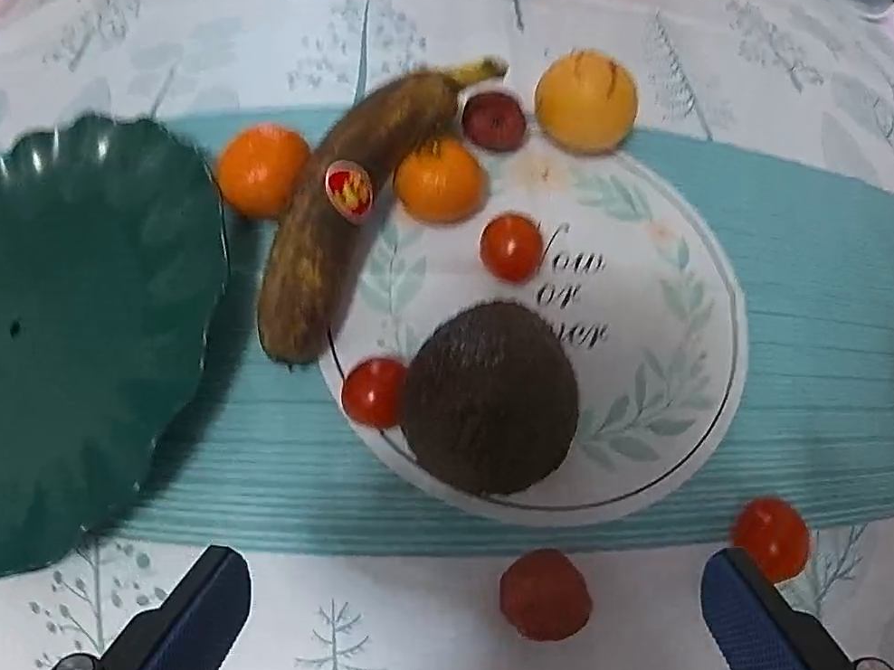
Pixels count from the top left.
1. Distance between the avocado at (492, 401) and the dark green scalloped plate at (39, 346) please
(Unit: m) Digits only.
0.21
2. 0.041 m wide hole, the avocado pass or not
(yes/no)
No.
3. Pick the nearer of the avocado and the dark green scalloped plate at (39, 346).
avocado
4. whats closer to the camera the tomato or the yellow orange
tomato
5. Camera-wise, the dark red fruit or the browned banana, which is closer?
browned banana
